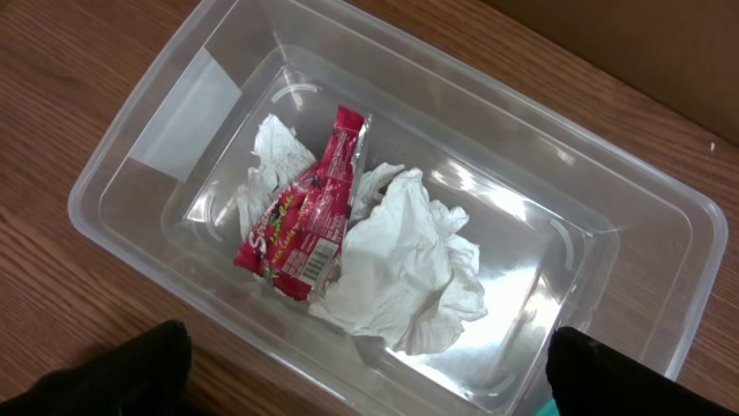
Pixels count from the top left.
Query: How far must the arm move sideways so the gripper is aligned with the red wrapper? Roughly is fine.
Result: left by 5 centimetres
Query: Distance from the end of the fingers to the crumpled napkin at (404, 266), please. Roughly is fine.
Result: 17 centimetres
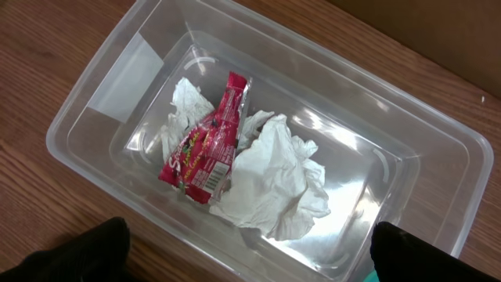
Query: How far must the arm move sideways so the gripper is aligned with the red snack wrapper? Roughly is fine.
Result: left by 5 centimetres
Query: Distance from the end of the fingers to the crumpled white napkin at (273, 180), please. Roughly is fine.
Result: 17 centimetres
